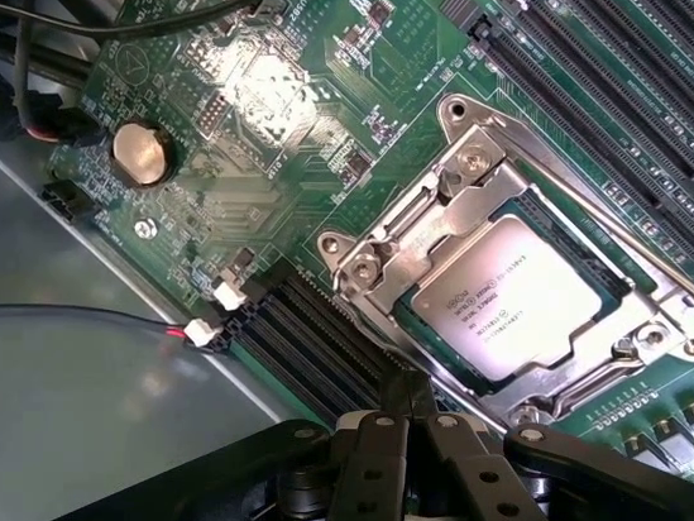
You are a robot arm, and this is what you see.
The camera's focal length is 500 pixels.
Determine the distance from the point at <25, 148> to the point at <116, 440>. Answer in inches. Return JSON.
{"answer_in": 4.6}
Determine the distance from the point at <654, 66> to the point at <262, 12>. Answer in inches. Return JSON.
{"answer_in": 3.9}
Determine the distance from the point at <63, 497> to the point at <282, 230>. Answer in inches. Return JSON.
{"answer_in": 3.7}
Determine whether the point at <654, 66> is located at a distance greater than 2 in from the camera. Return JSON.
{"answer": true}
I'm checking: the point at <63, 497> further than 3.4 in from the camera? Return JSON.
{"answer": true}
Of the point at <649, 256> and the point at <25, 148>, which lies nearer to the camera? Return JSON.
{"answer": "point at <649, 256>"}
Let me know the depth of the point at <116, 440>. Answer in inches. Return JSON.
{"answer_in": 5.8}
